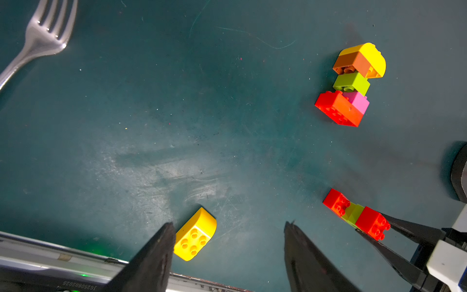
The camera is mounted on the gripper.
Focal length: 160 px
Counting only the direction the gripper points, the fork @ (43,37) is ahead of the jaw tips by 0.10 m.
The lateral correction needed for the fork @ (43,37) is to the left.
